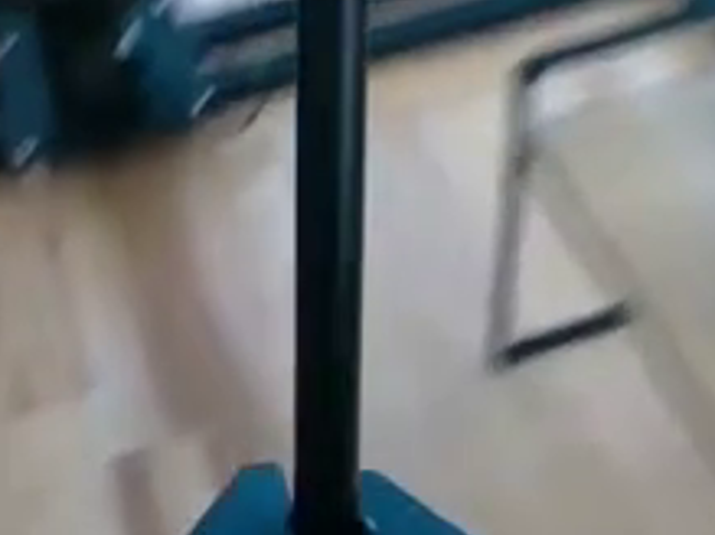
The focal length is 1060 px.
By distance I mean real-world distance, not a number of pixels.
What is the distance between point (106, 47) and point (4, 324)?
17.1 cm

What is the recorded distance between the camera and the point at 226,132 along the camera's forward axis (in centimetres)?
66.1

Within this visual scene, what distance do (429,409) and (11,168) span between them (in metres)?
0.315

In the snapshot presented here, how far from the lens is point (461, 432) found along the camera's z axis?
510 mm

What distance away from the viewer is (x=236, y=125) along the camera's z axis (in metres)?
0.663

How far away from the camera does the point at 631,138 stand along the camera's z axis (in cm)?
41.4

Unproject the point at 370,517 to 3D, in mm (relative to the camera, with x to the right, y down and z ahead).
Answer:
(1, 22, 91)

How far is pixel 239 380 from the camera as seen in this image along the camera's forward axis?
1.766 ft

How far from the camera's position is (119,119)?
0.645 m

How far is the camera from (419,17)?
0.701 m

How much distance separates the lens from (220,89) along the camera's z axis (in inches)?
26.23

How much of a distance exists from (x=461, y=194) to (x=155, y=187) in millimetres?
182

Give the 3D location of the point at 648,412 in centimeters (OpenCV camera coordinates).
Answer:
(13.4, 6.9, 51.2)

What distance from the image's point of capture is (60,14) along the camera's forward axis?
0.579 metres

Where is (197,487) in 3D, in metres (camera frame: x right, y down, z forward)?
(-0.078, 0.106, 0.497)

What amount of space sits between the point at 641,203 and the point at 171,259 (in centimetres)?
29.0
